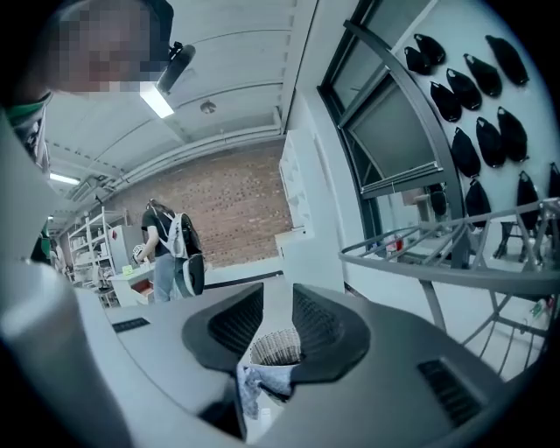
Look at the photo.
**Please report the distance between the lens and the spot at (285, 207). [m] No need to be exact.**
2.43 m

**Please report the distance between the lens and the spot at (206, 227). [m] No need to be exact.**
2.33 m

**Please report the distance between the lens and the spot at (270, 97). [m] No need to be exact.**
1.70 m

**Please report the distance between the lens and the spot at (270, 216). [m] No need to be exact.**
2.41 m

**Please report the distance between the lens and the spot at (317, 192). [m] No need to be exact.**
1.29 m

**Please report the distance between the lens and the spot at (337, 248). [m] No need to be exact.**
1.30 m

